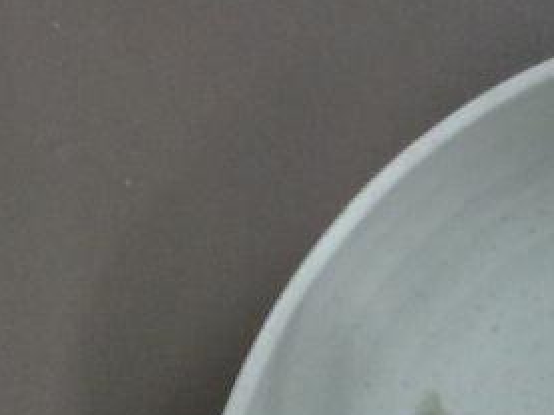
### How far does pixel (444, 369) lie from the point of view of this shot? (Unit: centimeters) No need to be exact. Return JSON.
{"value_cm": 17}

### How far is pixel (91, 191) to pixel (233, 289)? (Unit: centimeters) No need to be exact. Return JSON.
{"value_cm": 3}

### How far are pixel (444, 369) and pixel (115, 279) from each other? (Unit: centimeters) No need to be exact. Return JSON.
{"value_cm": 6}

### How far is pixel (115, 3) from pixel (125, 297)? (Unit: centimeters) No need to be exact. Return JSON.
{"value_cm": 5}

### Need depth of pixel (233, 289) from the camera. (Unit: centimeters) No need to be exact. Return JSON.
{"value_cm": 17}

